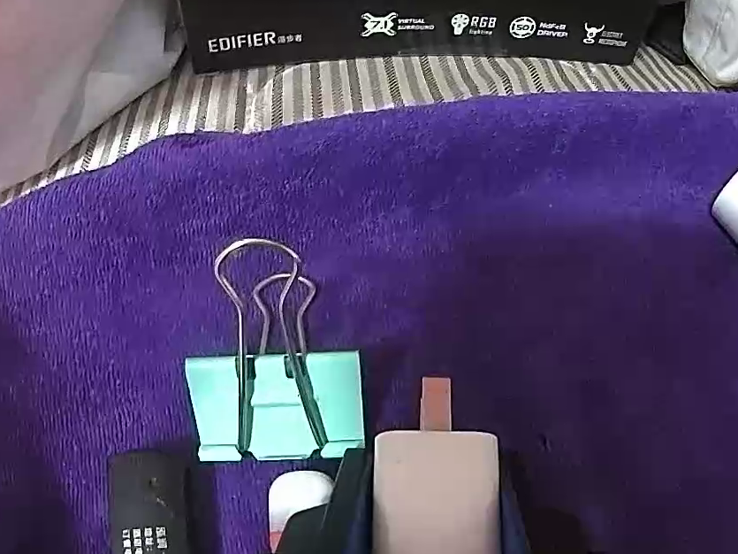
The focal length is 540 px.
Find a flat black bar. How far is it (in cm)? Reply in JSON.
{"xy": [149, 537], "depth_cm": 10.4}
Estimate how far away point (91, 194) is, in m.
0.123
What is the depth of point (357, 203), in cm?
15.1
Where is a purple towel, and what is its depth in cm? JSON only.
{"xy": [529, 245], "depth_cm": 16.5}
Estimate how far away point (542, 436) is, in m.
0.137
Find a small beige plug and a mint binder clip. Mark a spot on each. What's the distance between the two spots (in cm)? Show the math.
Small beige plug: pixel (437, 502), depth ≈ 10.5 cm
Mint binder clip: pixel (275, 409), depth ≈ 12.0 cm
Difference in the image plane ≈ 4.0 cm
Depth difference = 12.0 − 10.5 = 1.5 cm
Straight-line distance = √(difference in the image plane² + depth difference²) = √(4.0² + 1.5²) = 4.3 cm
